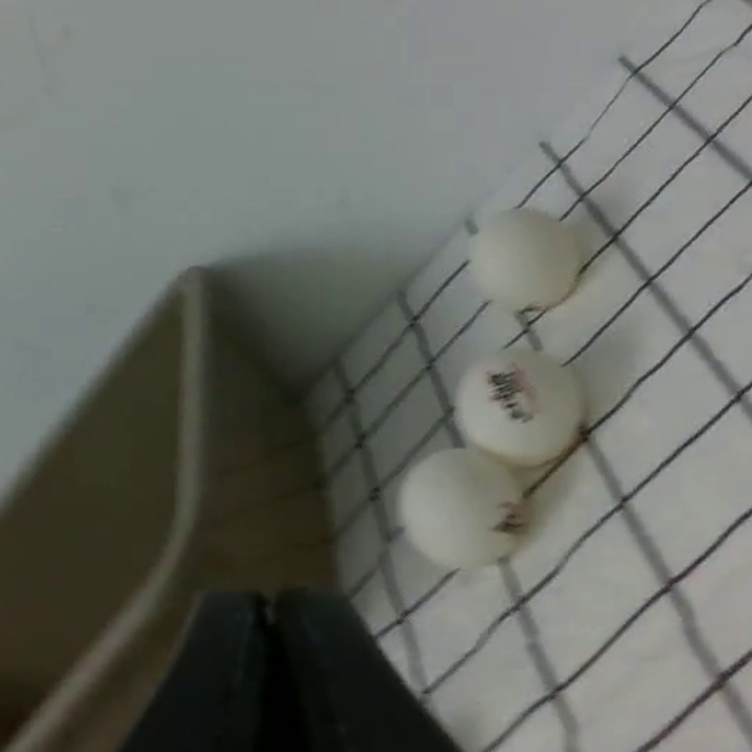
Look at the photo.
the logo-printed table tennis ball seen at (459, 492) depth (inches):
16.6
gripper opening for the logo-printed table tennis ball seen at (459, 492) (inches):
1.6
